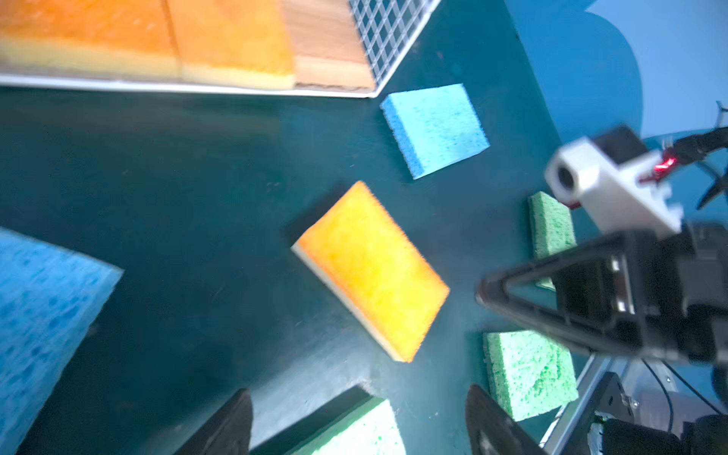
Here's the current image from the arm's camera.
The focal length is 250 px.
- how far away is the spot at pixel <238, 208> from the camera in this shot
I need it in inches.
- Approximately 6.7in
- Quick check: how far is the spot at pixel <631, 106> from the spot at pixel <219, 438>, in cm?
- Approximately 64.2cm
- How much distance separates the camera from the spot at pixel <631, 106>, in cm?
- Approximately 40.9cm
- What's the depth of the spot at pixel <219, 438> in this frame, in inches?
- Approximately 2.8in
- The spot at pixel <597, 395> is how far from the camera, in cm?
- Approximately 32.3cm
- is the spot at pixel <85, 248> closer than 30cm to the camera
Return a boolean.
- True
